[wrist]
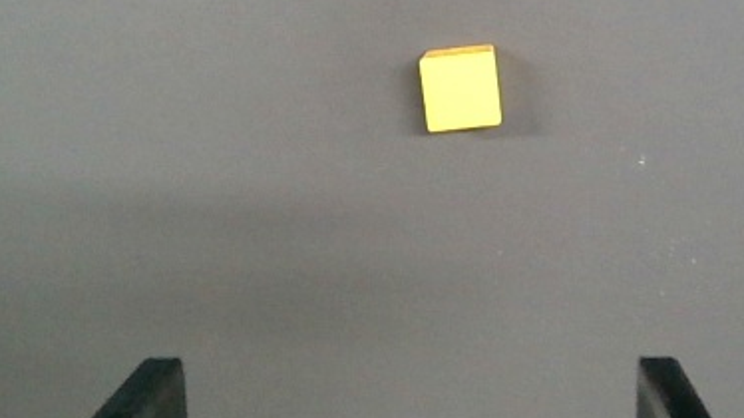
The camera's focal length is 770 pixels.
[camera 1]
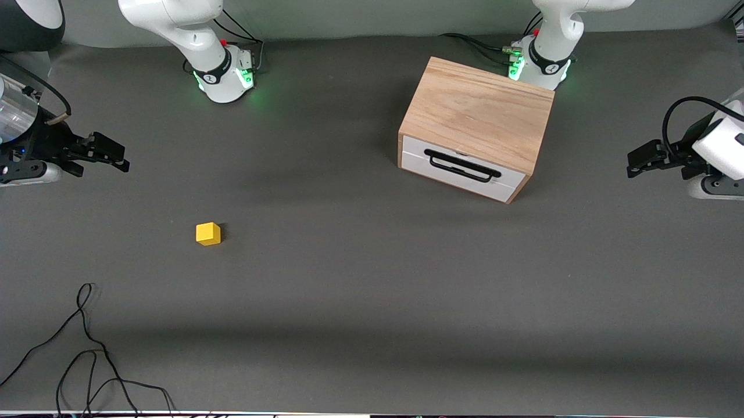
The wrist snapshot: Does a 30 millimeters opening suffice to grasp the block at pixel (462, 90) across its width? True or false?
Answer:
false
